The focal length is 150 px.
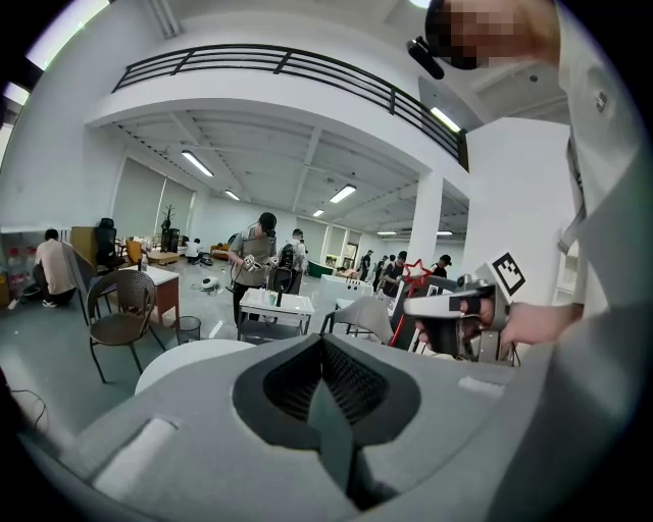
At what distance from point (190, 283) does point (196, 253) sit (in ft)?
6.70

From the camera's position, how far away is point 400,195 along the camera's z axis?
284.3 cm

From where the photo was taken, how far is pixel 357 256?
490.7 cm

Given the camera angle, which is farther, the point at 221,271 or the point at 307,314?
the point at 221,271

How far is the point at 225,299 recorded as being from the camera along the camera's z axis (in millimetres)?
2771

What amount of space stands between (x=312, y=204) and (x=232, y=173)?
2.49m

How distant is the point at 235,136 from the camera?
192.5 centimetres

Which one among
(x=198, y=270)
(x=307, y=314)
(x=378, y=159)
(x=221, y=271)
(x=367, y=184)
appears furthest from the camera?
(x=221, y=271)

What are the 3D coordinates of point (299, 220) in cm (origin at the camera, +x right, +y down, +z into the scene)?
(-78.6, -123.9, 494.1)

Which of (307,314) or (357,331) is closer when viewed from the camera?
(307,314)

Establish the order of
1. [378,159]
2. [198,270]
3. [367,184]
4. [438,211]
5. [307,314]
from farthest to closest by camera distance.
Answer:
1. [198,270]
2. [367,184]
3. [378,159]
4. [438,211]
5. [307,314]

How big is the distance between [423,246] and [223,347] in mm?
2021

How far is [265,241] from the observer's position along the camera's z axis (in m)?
1.66

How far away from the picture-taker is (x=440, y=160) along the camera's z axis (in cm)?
159.0

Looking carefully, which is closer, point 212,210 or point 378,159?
point 378,159

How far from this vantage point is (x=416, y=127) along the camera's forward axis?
1.65 meters

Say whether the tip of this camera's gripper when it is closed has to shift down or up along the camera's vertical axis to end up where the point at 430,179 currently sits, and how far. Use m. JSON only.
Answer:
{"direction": "up", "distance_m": 1.070}

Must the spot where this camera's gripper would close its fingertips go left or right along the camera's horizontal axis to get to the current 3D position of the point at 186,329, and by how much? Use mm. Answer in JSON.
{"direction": "left", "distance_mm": 1123}

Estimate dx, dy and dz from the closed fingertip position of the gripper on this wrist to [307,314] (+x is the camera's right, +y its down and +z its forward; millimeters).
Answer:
(-161, 494, 1330)

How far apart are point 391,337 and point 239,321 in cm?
132.3

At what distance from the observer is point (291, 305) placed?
149.6 centimetres

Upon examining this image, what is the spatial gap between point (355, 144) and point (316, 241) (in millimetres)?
3495

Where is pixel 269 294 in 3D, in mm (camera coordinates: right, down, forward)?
(-505, 340, 1391)

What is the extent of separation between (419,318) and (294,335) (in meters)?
1.62

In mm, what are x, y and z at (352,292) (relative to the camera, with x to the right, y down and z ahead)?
(835, 972, 4311)

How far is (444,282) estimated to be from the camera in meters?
0.94

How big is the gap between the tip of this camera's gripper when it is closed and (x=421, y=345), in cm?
123.8
